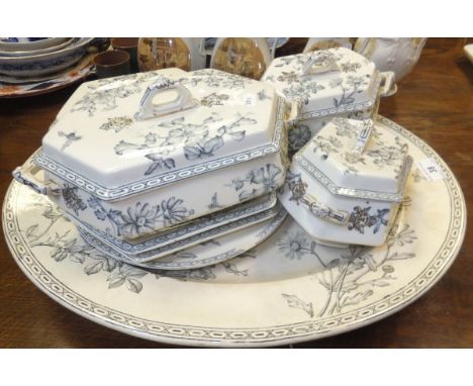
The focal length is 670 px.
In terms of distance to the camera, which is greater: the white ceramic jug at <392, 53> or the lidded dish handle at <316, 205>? white ceramic jug
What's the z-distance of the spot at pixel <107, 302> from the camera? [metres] 0.64
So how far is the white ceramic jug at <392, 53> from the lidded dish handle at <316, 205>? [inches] 14
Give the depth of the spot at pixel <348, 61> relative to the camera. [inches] 32
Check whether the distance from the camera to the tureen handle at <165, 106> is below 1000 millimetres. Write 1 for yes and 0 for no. 1
